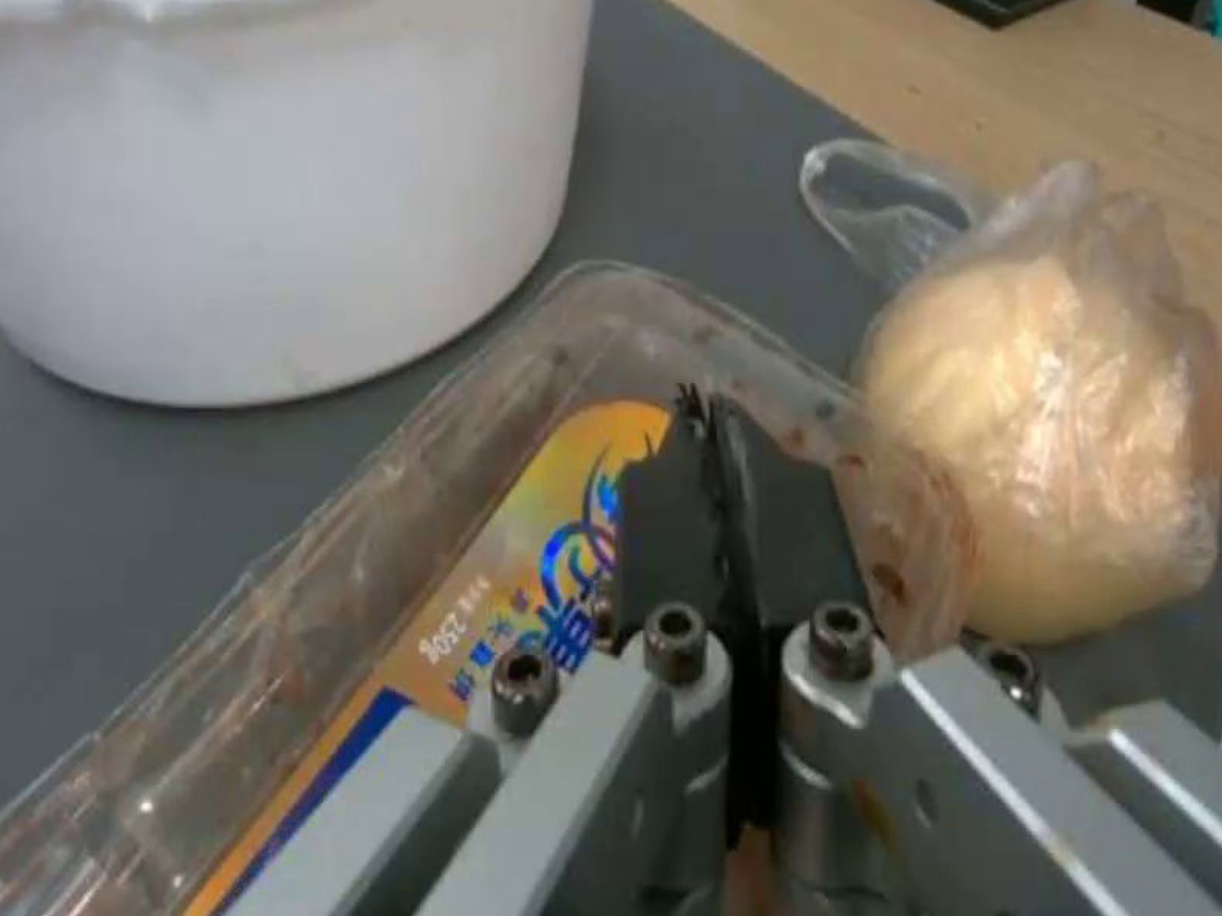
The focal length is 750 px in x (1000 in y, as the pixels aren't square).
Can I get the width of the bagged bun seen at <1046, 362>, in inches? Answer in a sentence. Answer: Measured across, the bagged bun seen at <1046, 362> comes to 2.6in.
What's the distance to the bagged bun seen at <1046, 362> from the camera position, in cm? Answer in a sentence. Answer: Relative to the camera, the bagged bun seen at <1046, 362> sits at a depth of 16.1cm.
